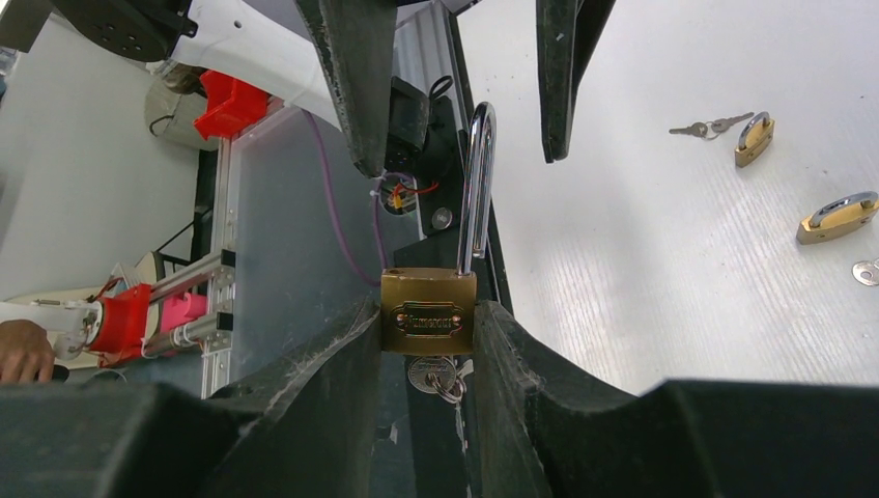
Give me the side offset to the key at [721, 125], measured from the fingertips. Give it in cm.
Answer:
27.8 centimetres right.
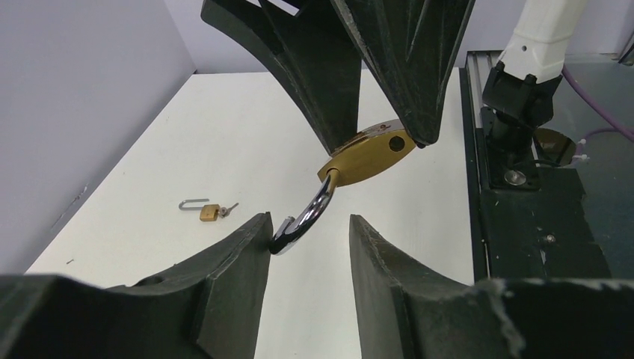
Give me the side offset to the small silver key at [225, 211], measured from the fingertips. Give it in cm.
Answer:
16.0 centimetres left.
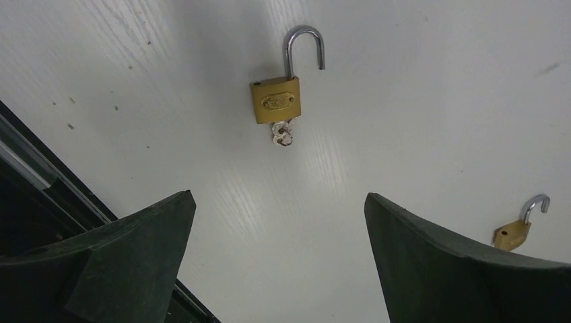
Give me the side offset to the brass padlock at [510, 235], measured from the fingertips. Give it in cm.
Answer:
31.2 centimetres right.
